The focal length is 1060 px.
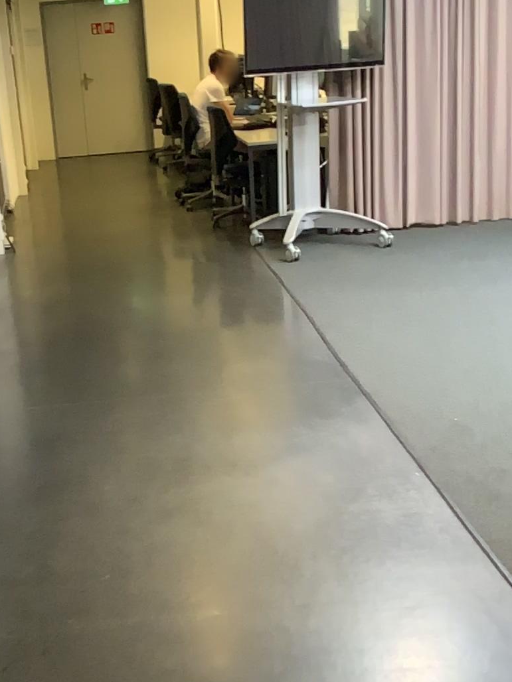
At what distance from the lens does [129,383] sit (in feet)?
16.1

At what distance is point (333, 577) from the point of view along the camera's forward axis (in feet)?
10.2

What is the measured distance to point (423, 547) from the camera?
3.27 metres

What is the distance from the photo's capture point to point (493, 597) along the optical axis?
297 centimetres

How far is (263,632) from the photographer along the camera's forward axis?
2.83 m

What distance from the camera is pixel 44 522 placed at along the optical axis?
3517mm

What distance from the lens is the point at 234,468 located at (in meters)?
3.91

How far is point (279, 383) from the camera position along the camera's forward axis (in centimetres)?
479

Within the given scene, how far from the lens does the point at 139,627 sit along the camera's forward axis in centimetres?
287
